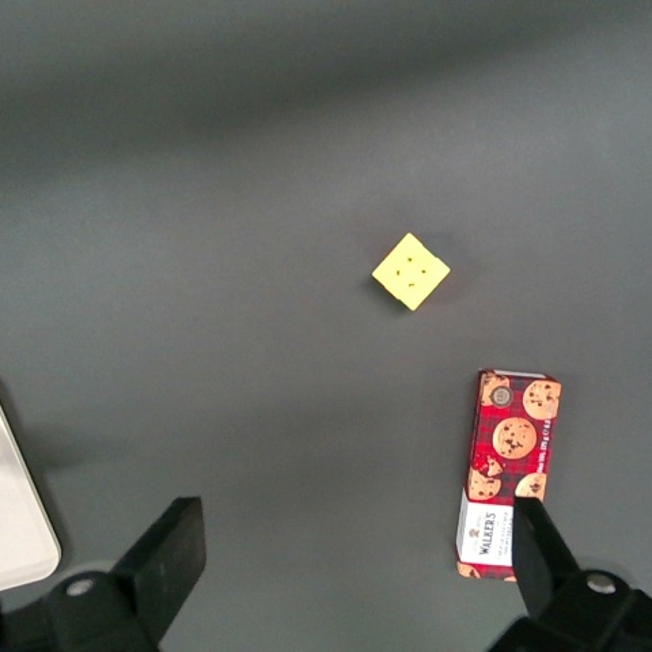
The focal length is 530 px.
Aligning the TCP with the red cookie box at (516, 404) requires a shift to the right.
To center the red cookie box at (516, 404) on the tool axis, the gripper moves 14.9 centimeters to the right and 8.3 centimeters down.
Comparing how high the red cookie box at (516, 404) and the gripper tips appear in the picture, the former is higher.
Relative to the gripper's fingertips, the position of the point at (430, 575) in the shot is lower.
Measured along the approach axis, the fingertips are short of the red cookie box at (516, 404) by 40.3 centimeters.
